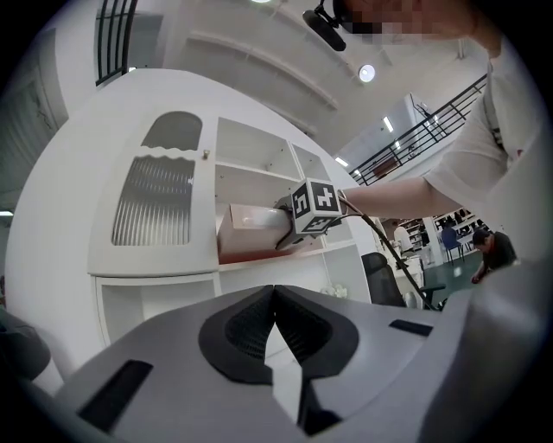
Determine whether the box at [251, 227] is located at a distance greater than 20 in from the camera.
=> no
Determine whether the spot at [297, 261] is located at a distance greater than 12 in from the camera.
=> yes
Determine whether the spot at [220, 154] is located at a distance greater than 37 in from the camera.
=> no
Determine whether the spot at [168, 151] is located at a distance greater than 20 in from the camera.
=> no
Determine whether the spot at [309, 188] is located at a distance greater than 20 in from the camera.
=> no
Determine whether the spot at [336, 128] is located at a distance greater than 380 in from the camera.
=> no
